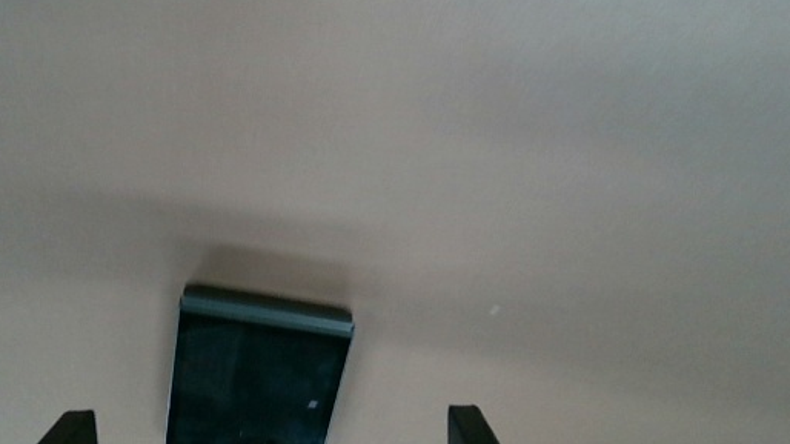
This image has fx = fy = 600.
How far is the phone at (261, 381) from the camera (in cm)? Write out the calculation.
Actual size ≈ 6.8 cm
Endpoints: (173, 367), (336, 394)
Apparent size = √((336 - 173)² + (394 - 367)²) = 165 px
Depth = focal length · actual size / apparent size = 600 · 6.8 / 165 = 24.7 cm
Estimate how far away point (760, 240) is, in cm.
24.0
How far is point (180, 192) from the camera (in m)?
0.232
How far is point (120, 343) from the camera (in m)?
0.256
